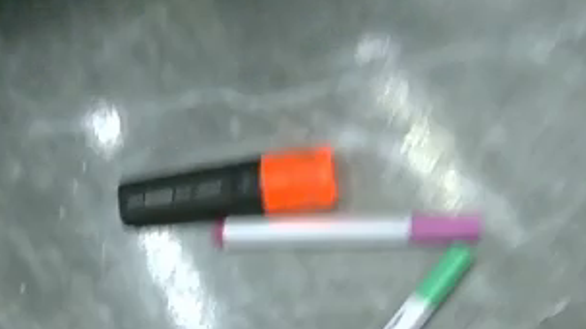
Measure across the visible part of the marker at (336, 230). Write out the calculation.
True size ≈ 12.1 cm
Opposite edges: (215, 233), (480, 228)
Size in the image = sqrt((480 - 215)^2 + (233 - 228)^2) = 265 px
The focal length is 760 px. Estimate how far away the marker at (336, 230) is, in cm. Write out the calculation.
Depth = focal length * true size / size in the image = 760 * 12.1 / 265 = 34.7 cm
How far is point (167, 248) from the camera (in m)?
0.377
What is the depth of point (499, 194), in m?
0.345
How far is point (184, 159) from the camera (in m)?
0.378
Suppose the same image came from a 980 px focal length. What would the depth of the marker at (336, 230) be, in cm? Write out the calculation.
Depth = focal length * true size / size in the image = 980 * 12.1 / 265 = 44.7 cm
